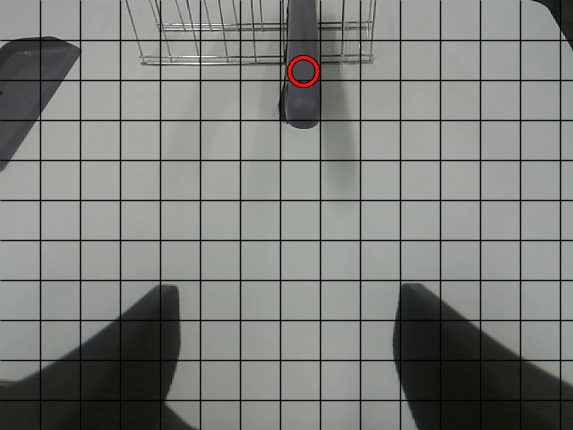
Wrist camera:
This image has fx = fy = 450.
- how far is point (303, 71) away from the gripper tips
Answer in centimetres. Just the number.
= 26.6
